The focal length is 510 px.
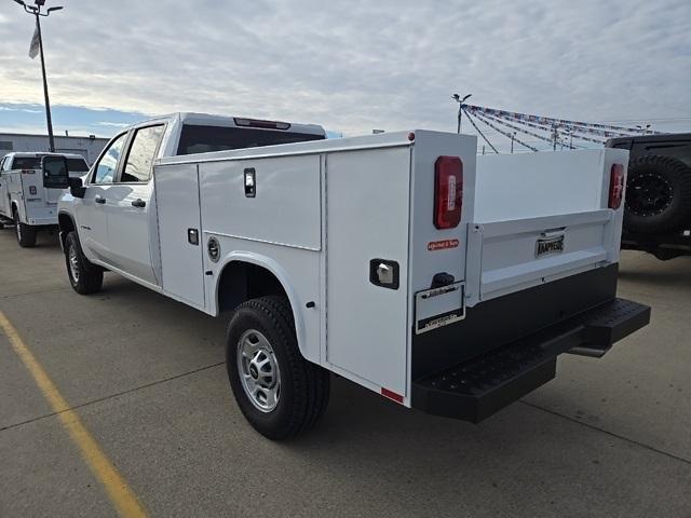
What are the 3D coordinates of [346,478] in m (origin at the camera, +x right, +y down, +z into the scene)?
(0.00, 1.19, 2.77)

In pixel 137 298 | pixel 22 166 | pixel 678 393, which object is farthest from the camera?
pixel 22 166

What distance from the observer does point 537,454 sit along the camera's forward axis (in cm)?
299

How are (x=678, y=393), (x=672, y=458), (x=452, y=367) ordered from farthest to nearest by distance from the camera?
(x=678, y=393), (x=672, y=458), (x=452, y=367)

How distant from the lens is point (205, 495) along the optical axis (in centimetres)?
262

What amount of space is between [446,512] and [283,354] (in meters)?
1.15

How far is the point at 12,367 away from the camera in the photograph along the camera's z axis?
4.32 meters

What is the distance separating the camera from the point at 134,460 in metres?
2.93

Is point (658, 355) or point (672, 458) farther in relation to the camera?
point (658, 355)

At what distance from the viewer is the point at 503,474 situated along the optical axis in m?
2.80

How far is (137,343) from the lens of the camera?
193 inches

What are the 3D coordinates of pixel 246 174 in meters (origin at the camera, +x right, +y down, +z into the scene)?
(-0.58, -0.50, 3.01)

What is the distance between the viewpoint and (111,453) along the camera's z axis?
118 inches

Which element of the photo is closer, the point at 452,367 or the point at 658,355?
the point at 452,367

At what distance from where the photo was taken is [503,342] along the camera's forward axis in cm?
269

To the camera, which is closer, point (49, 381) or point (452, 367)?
point (452, 367)

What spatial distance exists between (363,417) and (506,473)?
997 millimetres

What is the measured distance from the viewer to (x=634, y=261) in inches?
354

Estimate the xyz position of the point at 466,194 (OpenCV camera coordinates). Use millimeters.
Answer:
(540, -286, 2271)

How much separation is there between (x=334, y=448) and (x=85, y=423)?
167cm

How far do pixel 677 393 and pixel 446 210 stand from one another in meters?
2.83

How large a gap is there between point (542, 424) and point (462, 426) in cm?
52

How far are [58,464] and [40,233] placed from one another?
14088mm
